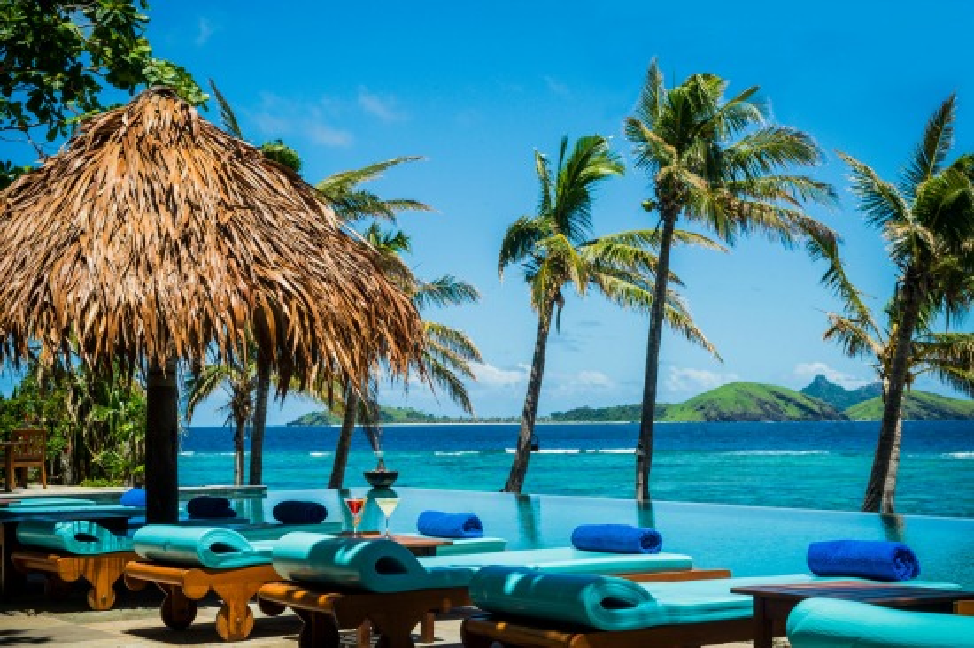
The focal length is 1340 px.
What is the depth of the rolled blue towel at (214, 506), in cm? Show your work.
Edge pixels: (186, 509), (234, 509)
Physical size ~ 34.7 cm
Size in the image = 234 - 186 = 48 px
Depth = focal length * physical size / size in the image = 1340 * 34.7 / 48 = 968.7 cm
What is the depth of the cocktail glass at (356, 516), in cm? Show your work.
Edge pixels: (362, 497), (353, 535)
Physical size ~ 22.2 cm
Size in the image = sqrt((362 - 353)**2 + (535 - 497)**2) = 39 px
Depth = focal length * physical size / size in the image = 1340 * 22.2 / 39 = 762.8 cm
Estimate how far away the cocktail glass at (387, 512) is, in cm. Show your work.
Edge pixels: (387, 496), (387, 537)
Physical size ~ 22.7 cm
Size in the image = 537 - 496 = 41 px
Depth = focal length * physical size / size in the image = 1340 * 22.7 / 41 = 741.9 cm
